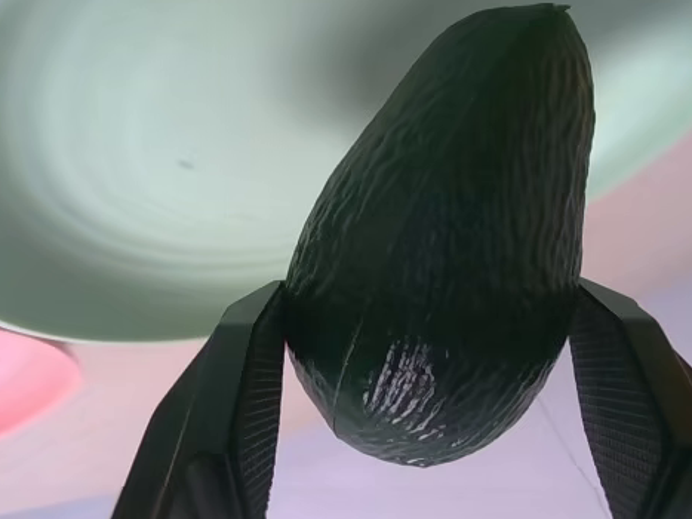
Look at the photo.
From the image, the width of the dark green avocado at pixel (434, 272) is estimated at 52mm.
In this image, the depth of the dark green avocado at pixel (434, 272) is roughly 100mm.
